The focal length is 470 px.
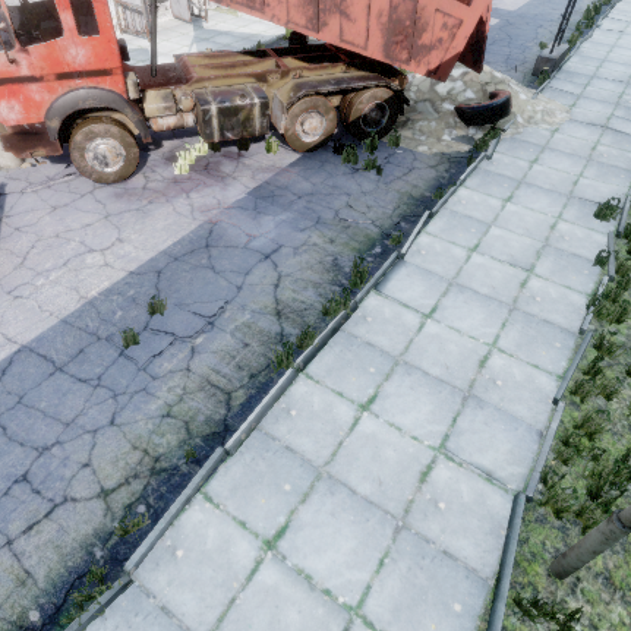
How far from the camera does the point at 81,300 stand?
23.4ft

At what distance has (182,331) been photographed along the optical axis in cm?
678

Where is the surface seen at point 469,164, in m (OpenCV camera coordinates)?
(3.45, -3.42, 10.56)

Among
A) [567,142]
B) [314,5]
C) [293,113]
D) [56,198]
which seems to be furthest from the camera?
[567,142]

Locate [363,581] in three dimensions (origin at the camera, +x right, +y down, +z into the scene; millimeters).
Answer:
(465, 2611, 4754)

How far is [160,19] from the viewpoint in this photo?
56.9ft

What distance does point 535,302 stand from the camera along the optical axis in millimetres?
7631

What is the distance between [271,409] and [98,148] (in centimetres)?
631

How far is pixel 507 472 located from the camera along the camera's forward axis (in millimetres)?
5606

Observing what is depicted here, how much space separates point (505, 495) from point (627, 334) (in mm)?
3577

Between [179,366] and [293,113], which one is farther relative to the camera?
[293,113]

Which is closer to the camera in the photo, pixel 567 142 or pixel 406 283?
pixel 406 283

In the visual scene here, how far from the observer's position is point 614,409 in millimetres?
6315

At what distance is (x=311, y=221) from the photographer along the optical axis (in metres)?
8.85

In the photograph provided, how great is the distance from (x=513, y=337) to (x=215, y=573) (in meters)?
5.09

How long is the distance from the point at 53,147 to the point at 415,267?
6.95 meters

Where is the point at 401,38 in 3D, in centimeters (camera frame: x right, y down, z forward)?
(175, -566, 939)

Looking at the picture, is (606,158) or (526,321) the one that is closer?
(526,321)

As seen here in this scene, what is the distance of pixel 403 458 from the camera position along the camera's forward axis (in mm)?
5666

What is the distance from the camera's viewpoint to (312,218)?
892 cm

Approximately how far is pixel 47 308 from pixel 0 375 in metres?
1.26

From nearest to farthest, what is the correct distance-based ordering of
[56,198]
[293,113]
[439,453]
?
[439,453] < [56,198] < [293,113]

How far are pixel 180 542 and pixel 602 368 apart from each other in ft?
18.8
